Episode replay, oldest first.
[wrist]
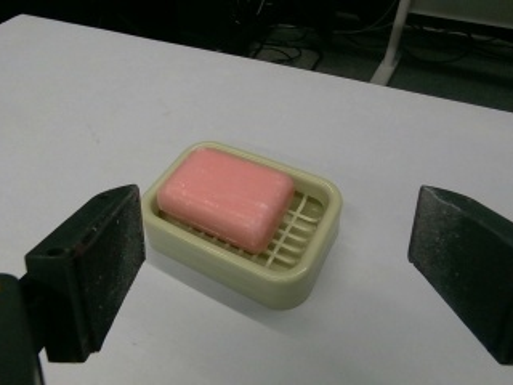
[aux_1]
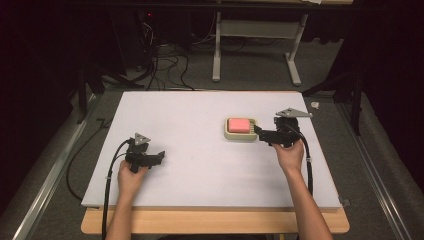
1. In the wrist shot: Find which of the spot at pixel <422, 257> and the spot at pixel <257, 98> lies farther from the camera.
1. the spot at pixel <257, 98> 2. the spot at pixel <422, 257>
1
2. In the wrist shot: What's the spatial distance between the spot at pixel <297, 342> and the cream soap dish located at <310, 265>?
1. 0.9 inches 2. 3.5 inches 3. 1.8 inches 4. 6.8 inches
3
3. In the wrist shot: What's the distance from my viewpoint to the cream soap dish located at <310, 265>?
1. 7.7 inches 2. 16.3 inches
1
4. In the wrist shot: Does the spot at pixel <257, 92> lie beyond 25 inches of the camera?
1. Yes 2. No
2
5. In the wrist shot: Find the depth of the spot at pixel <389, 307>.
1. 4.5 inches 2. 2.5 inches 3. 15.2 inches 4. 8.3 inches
4
